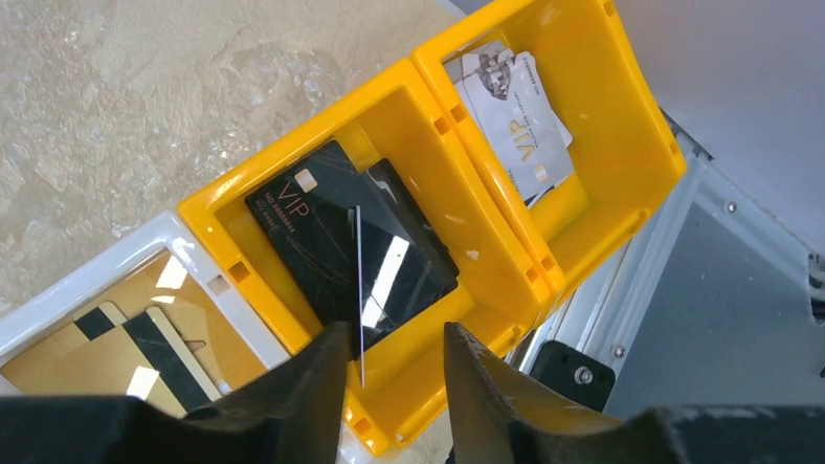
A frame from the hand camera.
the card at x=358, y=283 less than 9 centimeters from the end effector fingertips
No
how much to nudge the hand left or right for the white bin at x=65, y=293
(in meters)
0.120 meters to the left
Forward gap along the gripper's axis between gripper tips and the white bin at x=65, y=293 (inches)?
~0.8 inches
